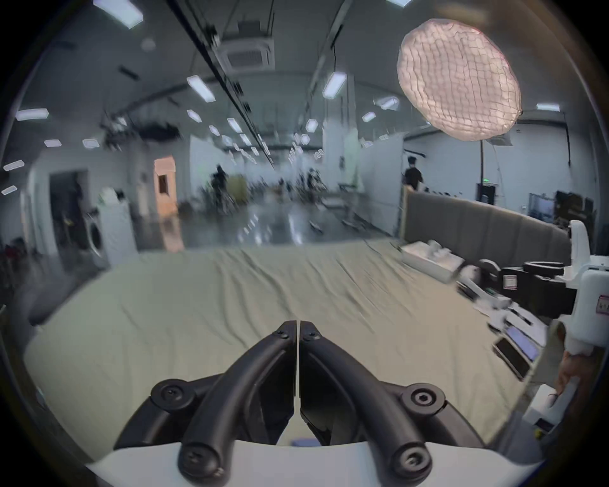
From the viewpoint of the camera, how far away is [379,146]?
2995 mm

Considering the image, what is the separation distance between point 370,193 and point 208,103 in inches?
264.13

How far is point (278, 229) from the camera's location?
3524 millimetres

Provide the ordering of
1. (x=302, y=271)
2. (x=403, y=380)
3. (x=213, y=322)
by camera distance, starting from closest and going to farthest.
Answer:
(x=403, y=380) < (x=213, y=322) < (x=302, y=271)

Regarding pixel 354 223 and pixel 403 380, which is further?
pixel 354 223

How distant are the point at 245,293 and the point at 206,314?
0.156 m

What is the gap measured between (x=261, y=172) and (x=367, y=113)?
15.947 ft

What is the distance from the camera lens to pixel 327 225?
12.426 feet

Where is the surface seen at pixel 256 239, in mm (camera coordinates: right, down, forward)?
(-805, -72, 2917)

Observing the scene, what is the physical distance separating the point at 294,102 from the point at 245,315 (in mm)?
7810

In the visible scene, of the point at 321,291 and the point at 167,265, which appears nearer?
the point at 321,291

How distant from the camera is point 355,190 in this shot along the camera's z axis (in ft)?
11.696

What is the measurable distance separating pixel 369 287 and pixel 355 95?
7.706 meters

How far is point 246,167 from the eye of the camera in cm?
659.5

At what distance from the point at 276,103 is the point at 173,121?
4191mm

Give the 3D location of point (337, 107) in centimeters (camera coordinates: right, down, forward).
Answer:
(112.9, -475.3, 499.8)

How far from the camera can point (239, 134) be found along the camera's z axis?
608.4 centimetres

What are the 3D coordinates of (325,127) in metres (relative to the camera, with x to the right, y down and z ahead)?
(0.712, -3.987, 5.286)

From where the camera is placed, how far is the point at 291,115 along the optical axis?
19.993 ft

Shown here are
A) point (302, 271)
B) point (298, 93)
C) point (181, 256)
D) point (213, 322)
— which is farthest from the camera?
point (298, 93)

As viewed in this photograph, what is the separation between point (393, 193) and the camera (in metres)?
2.727

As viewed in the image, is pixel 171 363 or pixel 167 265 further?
pixel 167 265

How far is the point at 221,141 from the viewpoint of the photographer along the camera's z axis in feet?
19.687
